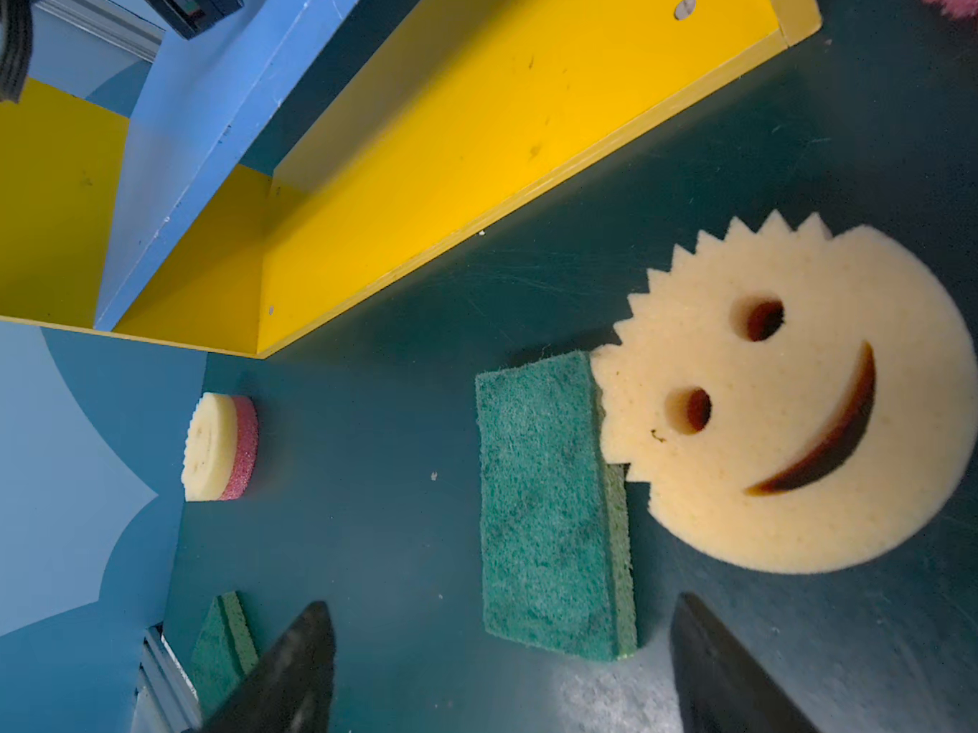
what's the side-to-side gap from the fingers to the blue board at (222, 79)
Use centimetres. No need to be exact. 12 centimetres left to line up with the blue board at (222, 79).
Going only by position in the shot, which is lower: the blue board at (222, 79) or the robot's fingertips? In the shot, the robot's fingertips appear lower than the blue board at (222, 79).
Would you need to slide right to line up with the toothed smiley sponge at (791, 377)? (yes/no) Yes.
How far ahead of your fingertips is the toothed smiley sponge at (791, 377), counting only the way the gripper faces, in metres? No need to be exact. 0.06 metres or so.
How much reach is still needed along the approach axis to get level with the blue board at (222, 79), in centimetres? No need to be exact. That'd be 20 centimetres.
